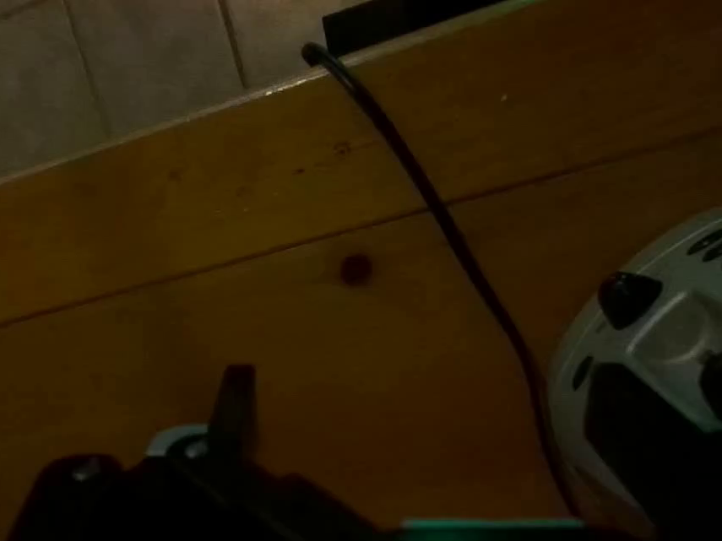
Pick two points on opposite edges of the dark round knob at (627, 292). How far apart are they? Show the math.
Actual span ≈ 2.1 cm
Opposite edges: (605, 315), (645, 276)
Span in the image = √((645 - 605)² + (315 - 276)²) = 56 px
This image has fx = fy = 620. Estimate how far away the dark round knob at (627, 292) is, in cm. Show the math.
Distance = focal length × actual span / span in the image = 620 × 2.1 / 56 = 23.2 cm
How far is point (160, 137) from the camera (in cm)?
35.2
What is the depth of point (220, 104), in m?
0.344
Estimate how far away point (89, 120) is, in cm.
123.7
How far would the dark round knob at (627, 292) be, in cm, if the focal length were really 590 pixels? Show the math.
Distance = focal length × actual span / span in the image = 590 × 2.1 / 56 = 22.1 cm
